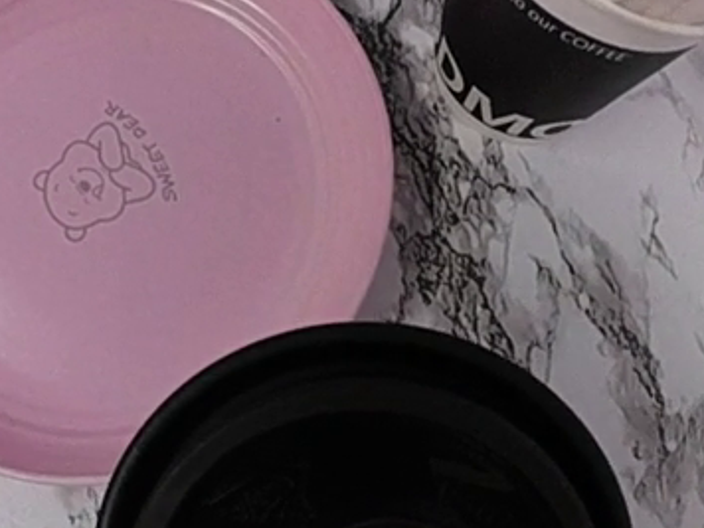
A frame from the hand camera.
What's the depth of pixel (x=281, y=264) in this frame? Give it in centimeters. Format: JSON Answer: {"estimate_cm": 22.2}
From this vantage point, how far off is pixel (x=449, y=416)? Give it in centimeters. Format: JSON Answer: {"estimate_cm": 9.8}
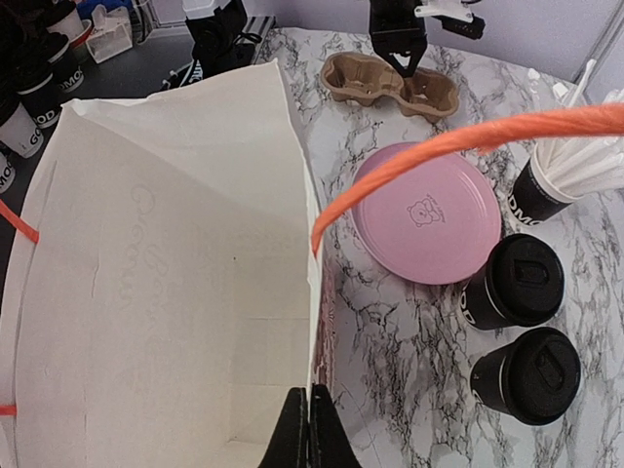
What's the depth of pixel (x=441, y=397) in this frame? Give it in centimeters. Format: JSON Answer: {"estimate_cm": 32.0}
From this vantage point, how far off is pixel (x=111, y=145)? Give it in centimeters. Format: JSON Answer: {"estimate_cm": 15.4}
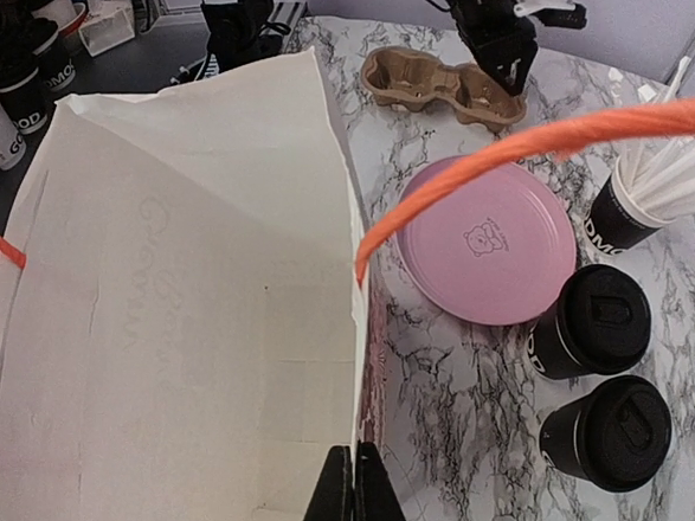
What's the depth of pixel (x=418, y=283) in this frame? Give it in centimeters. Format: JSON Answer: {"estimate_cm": 37.3}
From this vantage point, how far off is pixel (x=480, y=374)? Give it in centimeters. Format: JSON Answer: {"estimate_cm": 36.3}
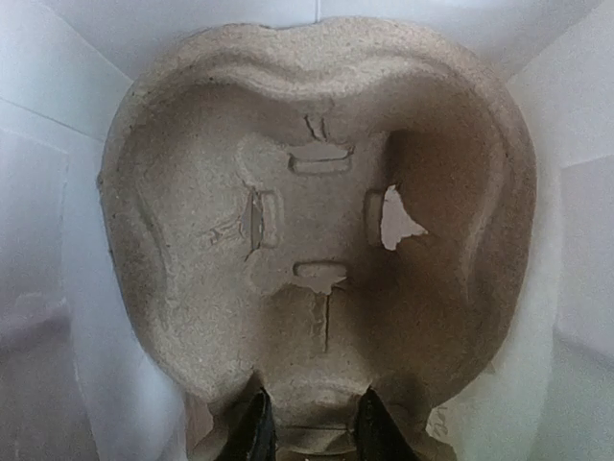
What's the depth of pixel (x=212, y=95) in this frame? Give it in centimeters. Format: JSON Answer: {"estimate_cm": 6.4}
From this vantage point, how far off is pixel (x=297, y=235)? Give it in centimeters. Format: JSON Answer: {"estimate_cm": 10.1}
